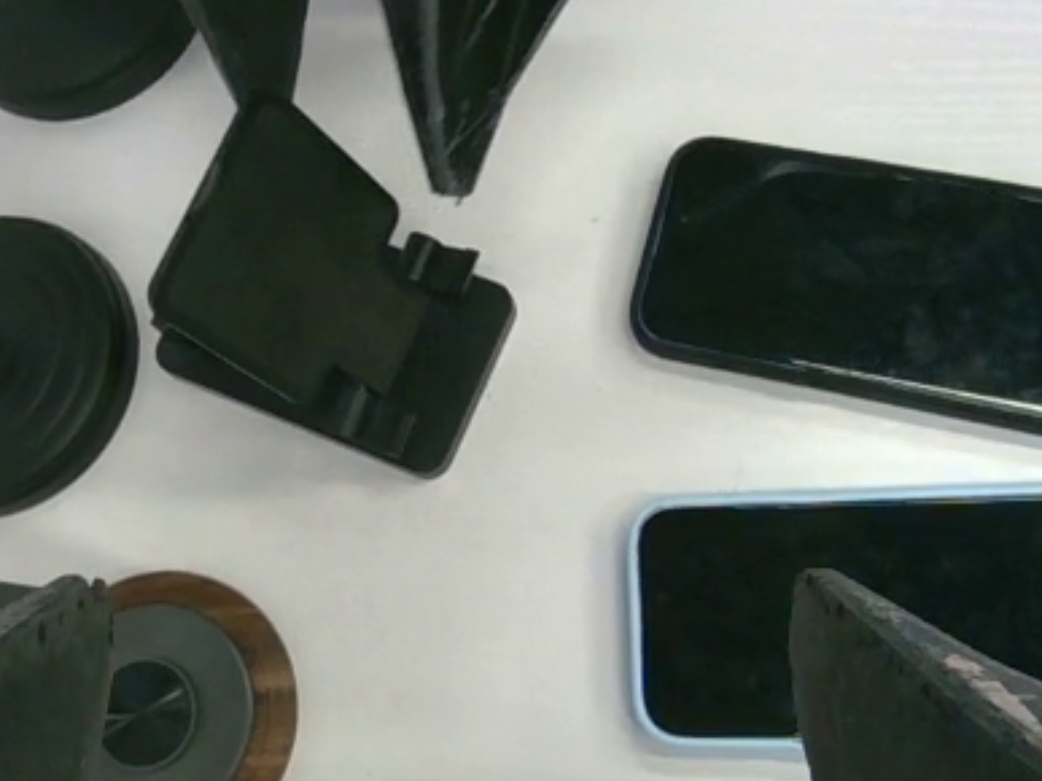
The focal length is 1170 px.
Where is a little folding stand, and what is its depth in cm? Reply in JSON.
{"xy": [340, 319], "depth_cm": 34.3}
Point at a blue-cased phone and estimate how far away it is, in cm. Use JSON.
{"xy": [919, 572], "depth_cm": 33.9}
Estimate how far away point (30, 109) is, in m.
0.444
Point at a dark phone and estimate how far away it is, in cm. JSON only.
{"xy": [895, 278], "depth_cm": 36.1}
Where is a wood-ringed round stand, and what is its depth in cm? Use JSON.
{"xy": [162, 709], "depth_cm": 37.5}
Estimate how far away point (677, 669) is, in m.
0.347
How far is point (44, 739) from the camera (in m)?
0.124
